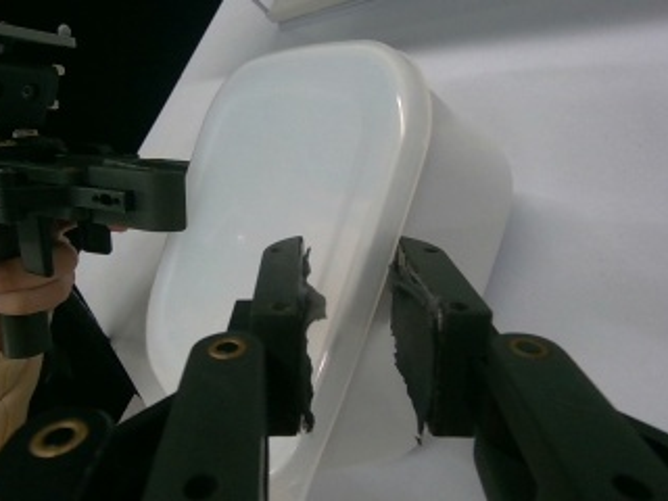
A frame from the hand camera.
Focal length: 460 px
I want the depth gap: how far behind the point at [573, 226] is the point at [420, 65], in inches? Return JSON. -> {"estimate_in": 3.2}
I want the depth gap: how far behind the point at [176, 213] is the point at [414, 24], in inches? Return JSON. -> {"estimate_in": 2.8}
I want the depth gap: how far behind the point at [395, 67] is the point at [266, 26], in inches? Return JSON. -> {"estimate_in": 11.1}
